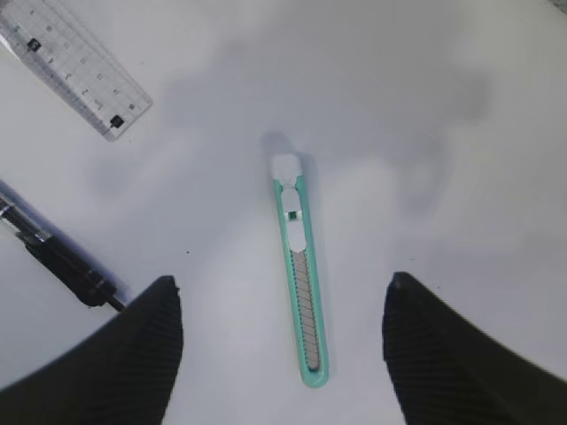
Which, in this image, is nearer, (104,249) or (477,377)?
(477,377)

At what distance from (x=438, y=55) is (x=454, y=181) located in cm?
6.5

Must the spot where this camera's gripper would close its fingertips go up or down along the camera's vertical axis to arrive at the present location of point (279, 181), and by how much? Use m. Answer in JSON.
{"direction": "up", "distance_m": 0.033}

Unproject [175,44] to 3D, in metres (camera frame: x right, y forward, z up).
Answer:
(-0.054, 0.215, 0.074)

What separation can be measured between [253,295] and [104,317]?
79 millimetres

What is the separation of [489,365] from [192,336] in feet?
0.616

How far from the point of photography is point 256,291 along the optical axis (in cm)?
23.4

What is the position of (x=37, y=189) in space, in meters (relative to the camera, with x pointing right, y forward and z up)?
(-0.125, 0.222, 0.003)

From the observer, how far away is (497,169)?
0.751 feet

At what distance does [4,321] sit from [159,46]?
6.49 inches

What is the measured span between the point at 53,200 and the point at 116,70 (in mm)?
73

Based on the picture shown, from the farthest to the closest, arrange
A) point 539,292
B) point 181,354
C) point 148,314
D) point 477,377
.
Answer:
1. point 539,292
2. point 181,354
3. point 148,314
4. point 477,377

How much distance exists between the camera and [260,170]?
8.86 inches

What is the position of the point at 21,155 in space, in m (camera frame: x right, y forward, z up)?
(-0.132, 0.219, 0.020)

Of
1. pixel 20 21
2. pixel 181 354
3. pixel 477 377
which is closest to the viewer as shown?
pixel 477 377

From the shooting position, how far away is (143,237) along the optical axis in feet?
0.746

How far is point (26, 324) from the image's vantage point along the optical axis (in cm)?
23.1

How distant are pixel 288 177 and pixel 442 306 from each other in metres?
0.126

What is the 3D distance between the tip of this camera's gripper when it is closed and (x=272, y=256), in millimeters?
111

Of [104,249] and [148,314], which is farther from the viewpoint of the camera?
[104,249]

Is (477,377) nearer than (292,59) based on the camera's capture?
Yes

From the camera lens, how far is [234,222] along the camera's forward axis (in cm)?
22.8

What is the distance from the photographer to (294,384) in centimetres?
24.2

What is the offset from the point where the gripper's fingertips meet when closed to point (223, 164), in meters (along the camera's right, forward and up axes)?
(-0.030, 0.103, 0.042)

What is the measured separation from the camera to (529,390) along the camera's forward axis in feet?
0.220

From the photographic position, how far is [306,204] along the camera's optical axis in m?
0.222

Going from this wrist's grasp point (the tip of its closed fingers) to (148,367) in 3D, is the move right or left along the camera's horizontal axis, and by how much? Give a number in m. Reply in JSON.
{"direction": "left", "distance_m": 0.028}
